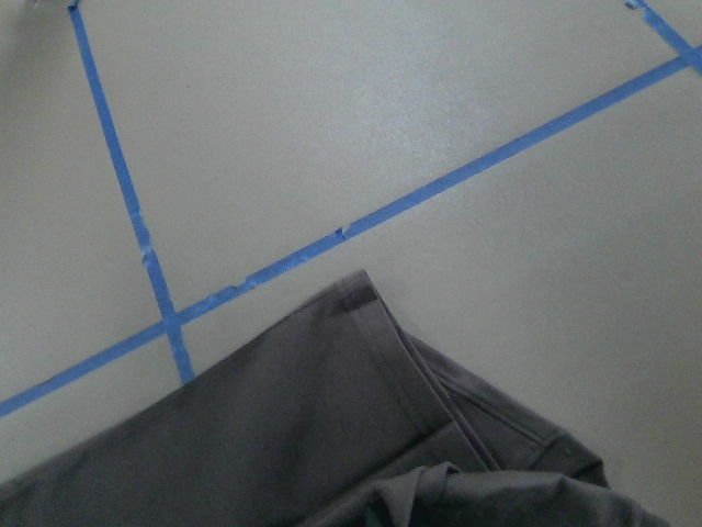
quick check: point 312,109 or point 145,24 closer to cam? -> Point 312,109.
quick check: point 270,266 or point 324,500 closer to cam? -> Point 324,500.
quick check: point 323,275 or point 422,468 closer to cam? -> Point 422,468.
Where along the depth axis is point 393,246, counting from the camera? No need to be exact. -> Approximately 333 mm.
